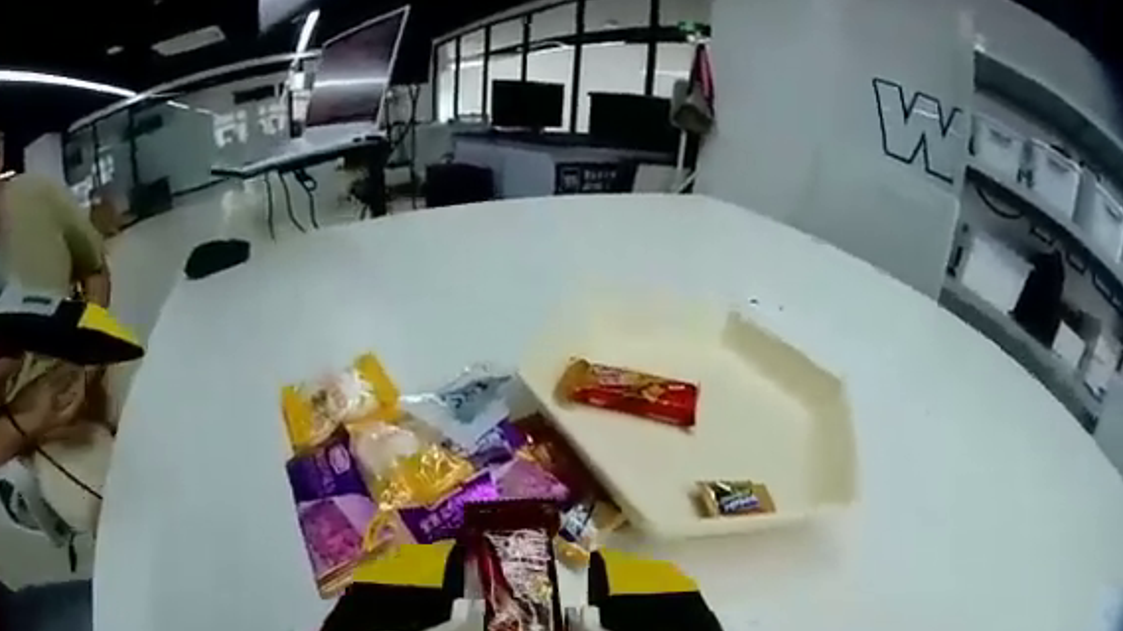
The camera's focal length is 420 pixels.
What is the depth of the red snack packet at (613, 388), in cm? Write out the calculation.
Real size: about 8.2 cm
Edge pixels: (561, 377), (696, 407)
Apparent size = sqrt((696 - 561)^2 + (407 - 377)^2) = 138 px
Distance from the camera = focal length * real size / apparent size = 420 * 8.2 / 138 = 25.0 cm
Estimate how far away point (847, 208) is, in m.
1.70
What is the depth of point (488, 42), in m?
4.15
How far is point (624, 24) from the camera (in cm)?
285.0
